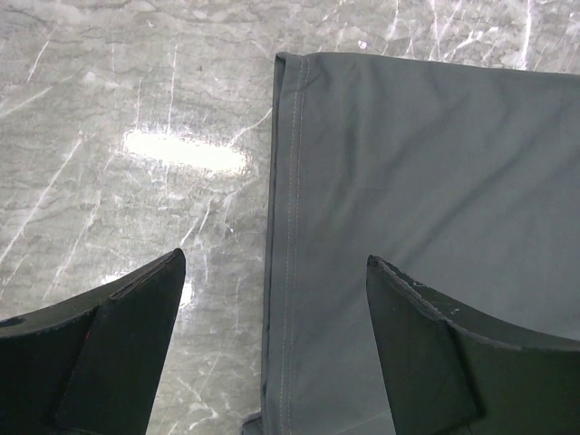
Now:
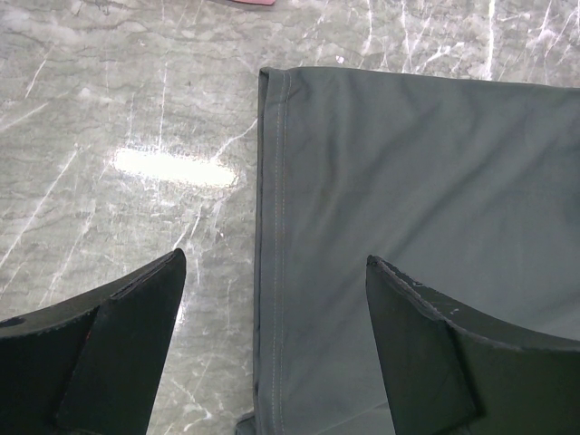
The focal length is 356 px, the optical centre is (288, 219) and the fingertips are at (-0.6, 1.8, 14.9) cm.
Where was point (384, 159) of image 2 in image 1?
[406, 153]
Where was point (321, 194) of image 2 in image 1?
[337, 190]
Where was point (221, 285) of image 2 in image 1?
[230, 282]
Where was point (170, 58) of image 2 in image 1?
[181, 41]
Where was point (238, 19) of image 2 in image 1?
out of view
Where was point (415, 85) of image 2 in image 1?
[443, 74]
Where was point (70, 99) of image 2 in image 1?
[74, 83]
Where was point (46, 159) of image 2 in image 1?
[49, 147]
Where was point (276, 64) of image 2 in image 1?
[294, 49]
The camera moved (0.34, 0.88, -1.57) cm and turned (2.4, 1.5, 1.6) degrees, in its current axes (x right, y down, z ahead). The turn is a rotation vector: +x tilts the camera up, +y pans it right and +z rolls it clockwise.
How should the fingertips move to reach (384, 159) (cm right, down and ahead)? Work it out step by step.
In image 1: (406, 153)
Lens distortion: small
Without the rotation = (406, 153) rotated by (-2.4, -1.5, -1.6) degrees = (393, 166)
Disparity in x = 393 - 384 = 9 px, too small to triangulate
Depth by eye ≈ 31.2 cm
Right of the camera = (x - centre x) × depth / focal length = (384 - 288) × 31.2 / 356 = 8.4 cm
Down from the camera = (y - centre y) × depth / focal length = (159 - 219) × 31.2 / 356 = -5.3 cm
Offset = (right, down, depth) - fingertips = (8.4, -5.3, 31.2) - (-0.6, 1.8, 14.9) = (9.0, -7.1, 16.3) cm
Between the fingers? no
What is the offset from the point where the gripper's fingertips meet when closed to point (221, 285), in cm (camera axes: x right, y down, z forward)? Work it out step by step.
In image 1: (230, 282)
Lens distortion: small
Without the rotation = (230, 282) rotated by (-2.4, -1.5, -1.6) degrees = (222, 300)
Disparity in y = 300 - 285 = 15 px
Pixels from centre = 300 - 219 = 81 px
Depth = (focal length × move down - pixels from centre × move ahead) / disparity = (356 × 0.88 - 81 × (-1.57)) / 15 = (313.28 - (-127.17)) / 15 = 440.45 / 15 = 29.4 cm
Right of the camera = (x - centre x) × depth / focal length = (221 - 288) × 29.4 / 356 = -5.5 cm
Down from the camera = (y - centre y) × depth / focal length = (285 - 219) × 29.4 / 356 = 5.5 cm
Offset = (right, down, depth) - fingertips = (-5.5, 5.5, 29.4) - (-0.6, 1.8, 14.9) = (-4.9, 3.7, 14.5) cm
Between the fingers? no
